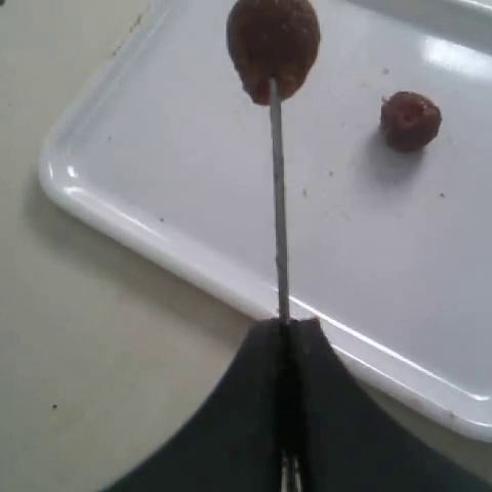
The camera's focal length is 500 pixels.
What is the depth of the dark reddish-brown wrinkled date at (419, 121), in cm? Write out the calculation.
True size ≈ 2.6 cm
Edges: (381, 121), (441, 121)
Size in pixels = 441 - 381 = 60 px
Depth = focal length · true size / size in pixels = 500 · 2.6 / 60 = 21.7 cm
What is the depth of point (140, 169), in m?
0.257
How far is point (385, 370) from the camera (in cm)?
20.5
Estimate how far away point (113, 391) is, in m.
0.222
